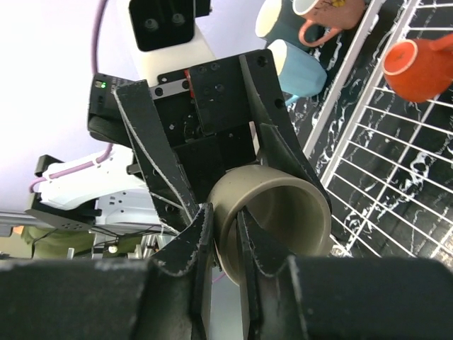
- If this picture were rotated 180 degrees, would the light blue mug @ [301, 67] end up to the right or left of the red mug @ [417, 67]?
- right
- Which would a lidar pulse from the camera bounce back from later: the light blue mug @ [301, 67] or the red mug @ [417, 67]?
- the light blue mug
- Which way should the red mug @ [417, 67] slide to reach the farther side edge of the photo, right or left?
- left
- If a background remover erased everything farther away than the nearer of the red mug @ [417, 67] and the light blue mug @ [301, 67], would the red mug @ [417, 67] be erased?
- no
- If the light blue mug @ [301, 67] is the target, is a rightward correction in the camera view the wrong move?
- no
